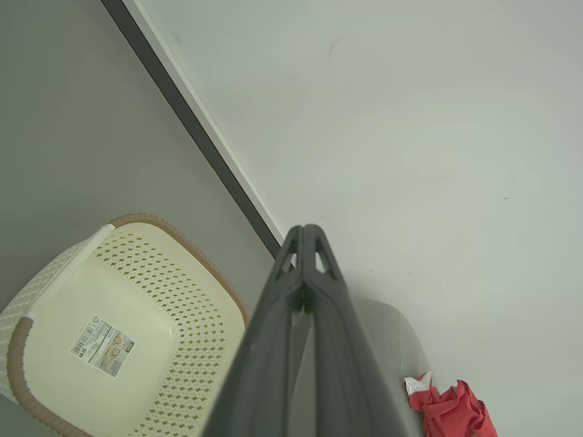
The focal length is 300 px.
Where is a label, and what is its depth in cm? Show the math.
Location: (104, 344)
Endpoints: (80, 333), (125, 360)
Apparent size = sqrt((125 - 80)^2 + (360 - 333)^2) = 52 px
Real size ≈ 7.9 cm
Distance = focal length * real size / apparent size = 300 * 7.9 / 52 = 45.6 cm
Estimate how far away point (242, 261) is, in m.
0.739
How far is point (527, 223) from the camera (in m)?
0.645
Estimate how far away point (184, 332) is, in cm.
53.4
